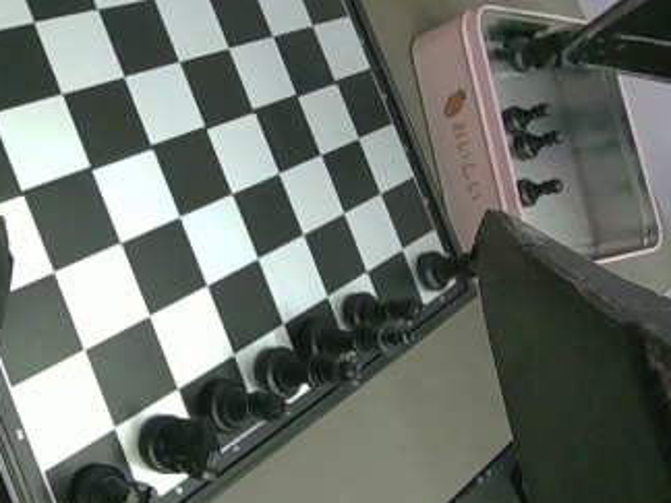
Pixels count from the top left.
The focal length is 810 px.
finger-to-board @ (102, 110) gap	0.239 m.
